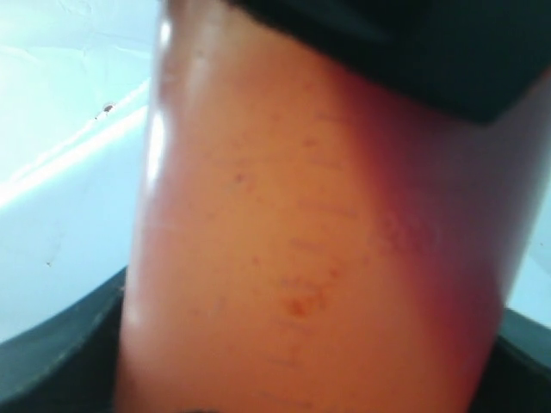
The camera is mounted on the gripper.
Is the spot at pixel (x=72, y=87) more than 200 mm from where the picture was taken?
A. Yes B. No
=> A. Yes
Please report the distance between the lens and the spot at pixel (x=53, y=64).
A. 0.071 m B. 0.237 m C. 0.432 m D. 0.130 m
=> C. 0.432 m
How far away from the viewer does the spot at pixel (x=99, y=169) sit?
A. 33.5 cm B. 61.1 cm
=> A. 33.5 cm
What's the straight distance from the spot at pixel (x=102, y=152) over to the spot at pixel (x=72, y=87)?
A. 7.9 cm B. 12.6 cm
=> B. 12.6 cm
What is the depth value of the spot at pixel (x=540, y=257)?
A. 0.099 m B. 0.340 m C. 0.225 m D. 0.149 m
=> B. 0.340 m
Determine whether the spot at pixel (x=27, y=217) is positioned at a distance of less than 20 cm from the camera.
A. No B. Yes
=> A. No
